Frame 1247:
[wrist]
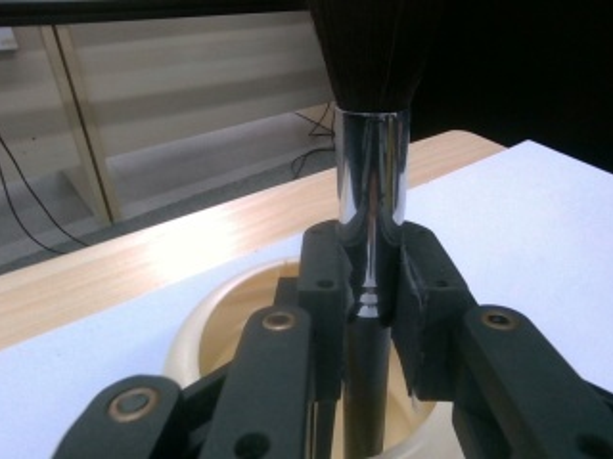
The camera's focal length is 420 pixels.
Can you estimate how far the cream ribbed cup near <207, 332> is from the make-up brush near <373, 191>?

8.2 centimetres

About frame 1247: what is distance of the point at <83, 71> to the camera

117.8 centimetres

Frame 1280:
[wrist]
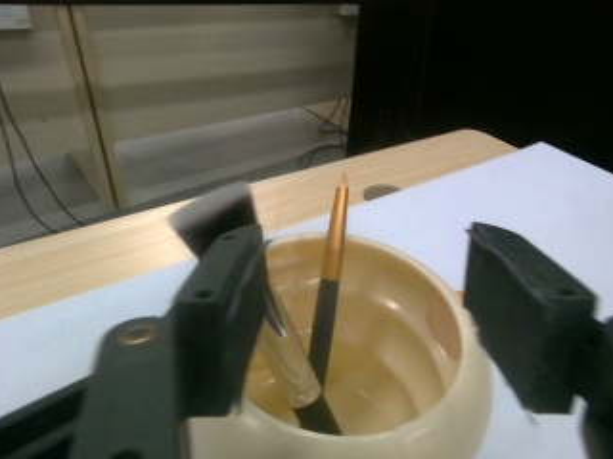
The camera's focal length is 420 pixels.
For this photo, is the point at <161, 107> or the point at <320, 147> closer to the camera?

The point at <161, 107>

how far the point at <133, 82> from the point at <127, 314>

121.0 centimetres

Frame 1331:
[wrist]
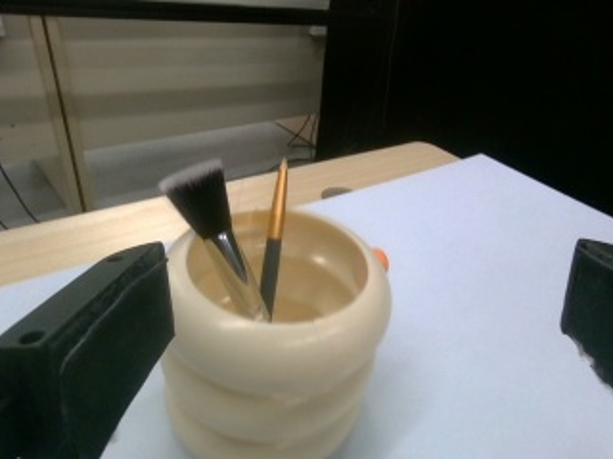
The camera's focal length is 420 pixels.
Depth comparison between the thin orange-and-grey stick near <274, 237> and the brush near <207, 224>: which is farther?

The thin orange-and-grey stick

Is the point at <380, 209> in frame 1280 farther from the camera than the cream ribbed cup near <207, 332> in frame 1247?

Yes

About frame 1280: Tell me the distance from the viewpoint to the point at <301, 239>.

16.1 centimetres

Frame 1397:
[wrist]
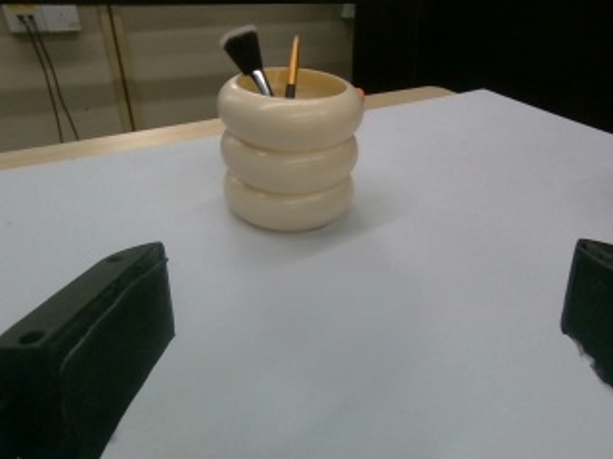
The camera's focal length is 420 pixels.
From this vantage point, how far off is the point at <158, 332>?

8.4 centimetres

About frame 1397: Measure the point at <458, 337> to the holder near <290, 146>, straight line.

15.5 centimetres

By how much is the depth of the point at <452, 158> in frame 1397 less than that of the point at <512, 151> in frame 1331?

59.5 centimetres

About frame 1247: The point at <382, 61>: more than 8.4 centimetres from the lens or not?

No

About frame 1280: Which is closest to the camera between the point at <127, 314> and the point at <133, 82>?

The point at <127, 314>

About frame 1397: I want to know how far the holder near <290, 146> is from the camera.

26.7 centimetres

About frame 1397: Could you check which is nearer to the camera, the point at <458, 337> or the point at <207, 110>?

The point at <458, 337>

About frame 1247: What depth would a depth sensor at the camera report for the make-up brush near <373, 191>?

8.0 centimetres

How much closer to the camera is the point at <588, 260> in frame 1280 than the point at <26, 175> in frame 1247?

87.3 centimetres

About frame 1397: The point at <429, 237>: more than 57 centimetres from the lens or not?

No

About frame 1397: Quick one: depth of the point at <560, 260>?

29.8 centimetres

